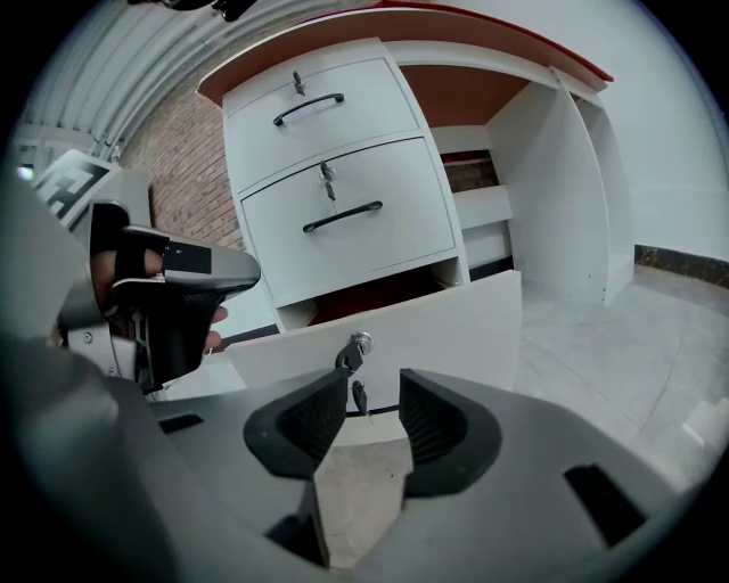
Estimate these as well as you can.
### How far off is the kneehole @ (490, 172) from whoever took this picture? (in cm) Reply in plain English.
The kneehole @ (490, 172) appears at a camera distance of 67.4 cm.

### What is the depth value of point (263, 208)? (in cm) Reply in plain English.
Relative to the camera, point (263, 208) sits at a depth of 22.9 cm.

### distance camera point (384, 223)
(in cm) Reply in plain English.
Point (384, 223) has a depth from the camera of 23.4 cm.

### Looking at this photo, what's the depth of point (302, 410)? (in cm) Reply in plain English.
Looking through the camera, point (302, 410) is about 6.2 cm away.

### How far into the scene is point (368, 131), counting from the camera? (in cm) Reply in plain English.
The camera is separated from point (368, 131) by 20.1 cm.

### Has point (263, 202) got more than 40 cm of space between it and the camera? Answer yes or no.
no

### Where along the depth axis is point (317, 261), counting from the camera? (in cm) Reply in plain English.
In camera coordinates, point (317, 261) has a depth of 24.7 cm.

